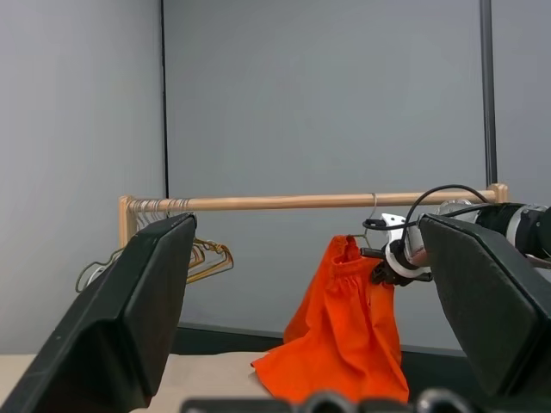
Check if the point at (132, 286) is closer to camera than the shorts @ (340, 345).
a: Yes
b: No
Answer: a
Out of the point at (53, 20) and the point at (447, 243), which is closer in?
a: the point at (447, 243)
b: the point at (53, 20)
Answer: a
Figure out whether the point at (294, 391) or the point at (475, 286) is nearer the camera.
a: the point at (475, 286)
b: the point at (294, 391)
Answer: a
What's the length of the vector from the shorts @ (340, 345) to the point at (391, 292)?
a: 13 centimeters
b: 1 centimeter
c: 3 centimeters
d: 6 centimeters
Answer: a
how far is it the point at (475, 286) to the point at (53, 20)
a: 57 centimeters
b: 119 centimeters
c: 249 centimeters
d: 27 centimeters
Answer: b
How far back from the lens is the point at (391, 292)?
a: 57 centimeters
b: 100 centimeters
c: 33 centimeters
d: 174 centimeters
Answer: a
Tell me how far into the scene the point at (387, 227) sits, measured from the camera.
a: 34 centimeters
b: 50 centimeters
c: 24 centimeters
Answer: b
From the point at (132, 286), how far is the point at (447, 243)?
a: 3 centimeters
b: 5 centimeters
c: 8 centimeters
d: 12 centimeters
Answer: c
